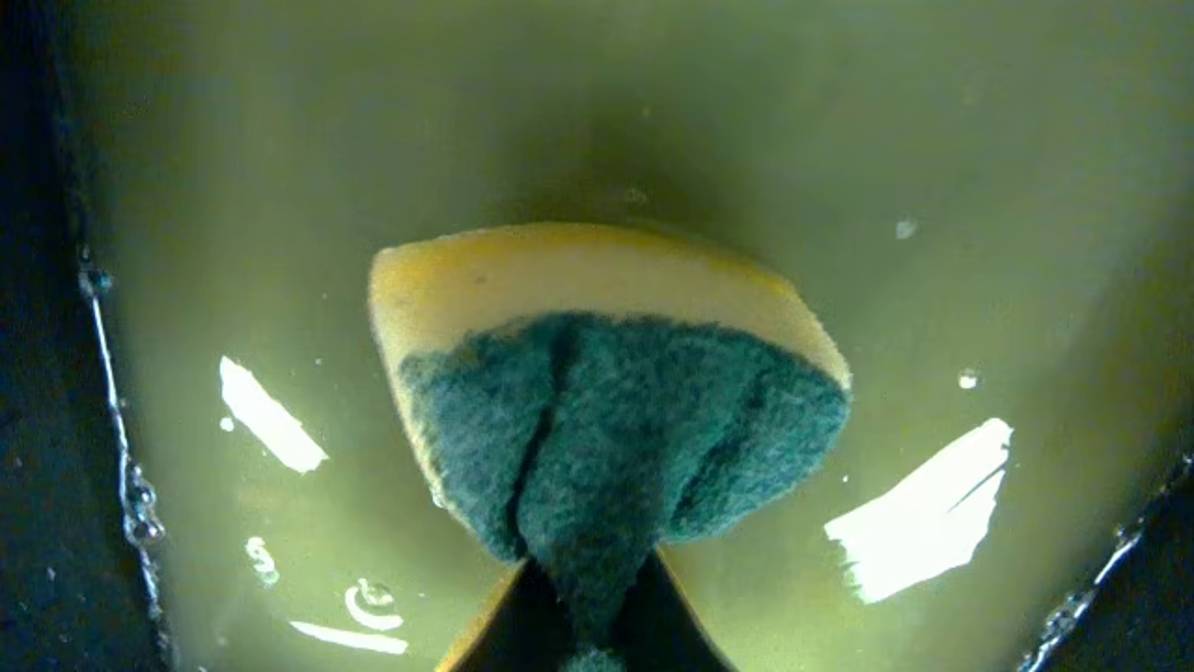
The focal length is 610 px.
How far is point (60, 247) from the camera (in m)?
0.090
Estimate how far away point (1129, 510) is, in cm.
9.8
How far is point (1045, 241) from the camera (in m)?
0.082
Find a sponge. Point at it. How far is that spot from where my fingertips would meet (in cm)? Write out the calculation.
Where the fingertips would meet: at (593, 552), depth ≈ 9.5 cm
Sponge: at (616, 366), depth ≈ 7.1 cm
Forward = object depth - fingertip depth = 7.1 - 9.5 = -2.4 cm
Right of the fingertips ≈ 0.3 cm
Down from the fingertips ≈ -3.0 cm
Straight-line distance = sqrt(forward^2 + right^2 + down^2) = sqrt((-2.4)^2 + 0.3^2 + (-3.0)^2) = 3.9 cm
